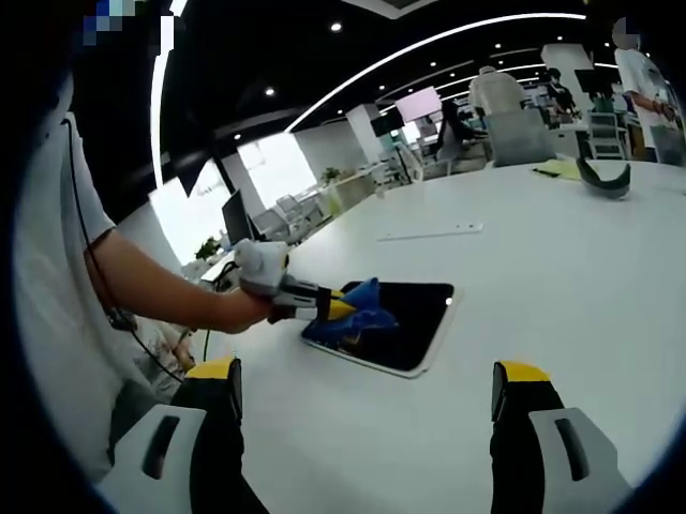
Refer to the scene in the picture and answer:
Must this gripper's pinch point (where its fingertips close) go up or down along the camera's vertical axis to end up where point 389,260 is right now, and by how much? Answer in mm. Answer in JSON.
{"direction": "up", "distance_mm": 58}

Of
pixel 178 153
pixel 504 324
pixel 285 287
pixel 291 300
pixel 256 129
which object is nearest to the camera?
pixel 504 324

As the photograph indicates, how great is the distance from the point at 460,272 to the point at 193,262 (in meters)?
2.80

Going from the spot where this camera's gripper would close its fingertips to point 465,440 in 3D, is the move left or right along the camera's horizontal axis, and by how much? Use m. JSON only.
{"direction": "right", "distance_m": 0.080}

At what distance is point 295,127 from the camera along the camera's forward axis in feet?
15.48

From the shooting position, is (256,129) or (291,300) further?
(256,129)

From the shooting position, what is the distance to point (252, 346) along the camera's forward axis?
40.5 centimetres

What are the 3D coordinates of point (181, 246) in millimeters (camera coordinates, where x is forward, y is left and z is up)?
(3136, 3154, 271)

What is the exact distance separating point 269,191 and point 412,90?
4.77 metres

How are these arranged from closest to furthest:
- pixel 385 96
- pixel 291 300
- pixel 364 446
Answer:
1. pixel 364 446
2. pixel 291 300
3. pixel 385 96

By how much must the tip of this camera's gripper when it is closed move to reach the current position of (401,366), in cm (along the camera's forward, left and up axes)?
(10.5, -3.8, -6.3)

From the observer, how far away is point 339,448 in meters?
0.17

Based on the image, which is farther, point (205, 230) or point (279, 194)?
point (279, 194)

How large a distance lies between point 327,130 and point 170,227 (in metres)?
4.52

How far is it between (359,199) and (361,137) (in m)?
2.33

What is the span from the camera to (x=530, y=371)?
0.236 ft

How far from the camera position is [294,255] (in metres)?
0.86

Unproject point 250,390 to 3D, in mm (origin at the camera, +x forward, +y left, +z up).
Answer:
(288, 172, -206)

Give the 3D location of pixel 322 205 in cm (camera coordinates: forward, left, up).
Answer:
(439.7, 71.5, 114.2)

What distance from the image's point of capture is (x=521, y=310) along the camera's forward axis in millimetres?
217

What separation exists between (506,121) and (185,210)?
4.65 metres

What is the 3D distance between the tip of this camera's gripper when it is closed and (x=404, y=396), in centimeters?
11.8

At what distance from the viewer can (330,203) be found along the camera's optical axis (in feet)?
13.71

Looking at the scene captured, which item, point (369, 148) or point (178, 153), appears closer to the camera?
point (178, 153)

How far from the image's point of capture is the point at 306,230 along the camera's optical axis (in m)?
3.67

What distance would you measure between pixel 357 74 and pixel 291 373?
4361 mm

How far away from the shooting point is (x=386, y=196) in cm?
110.0
